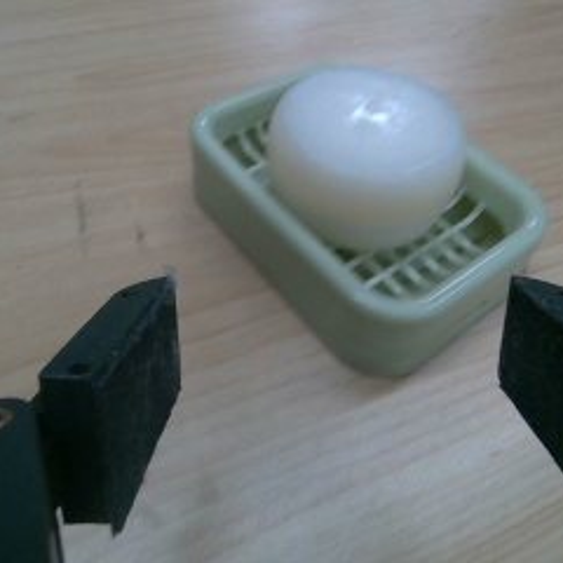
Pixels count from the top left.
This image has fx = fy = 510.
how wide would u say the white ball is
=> about 62 millimeters
